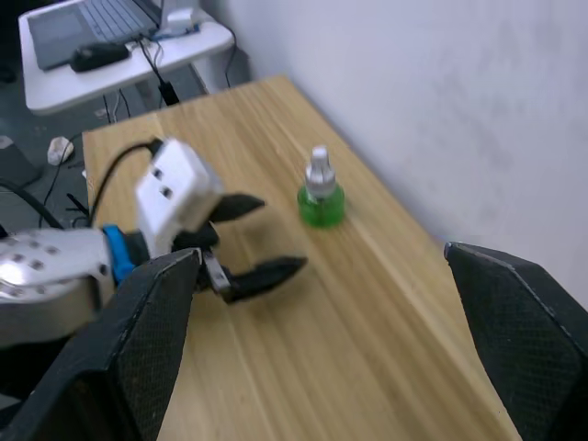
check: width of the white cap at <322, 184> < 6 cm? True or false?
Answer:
True
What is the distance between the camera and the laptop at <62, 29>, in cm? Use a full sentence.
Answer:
Along the camera's viewing axis, the laptop at <62, 29> is 85.6 cm out.
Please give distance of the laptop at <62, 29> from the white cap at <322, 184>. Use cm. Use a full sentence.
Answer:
Taking depth into account, the laptop at <62, 29> and the white cap at <322, 184> are 91.5 cm apart.
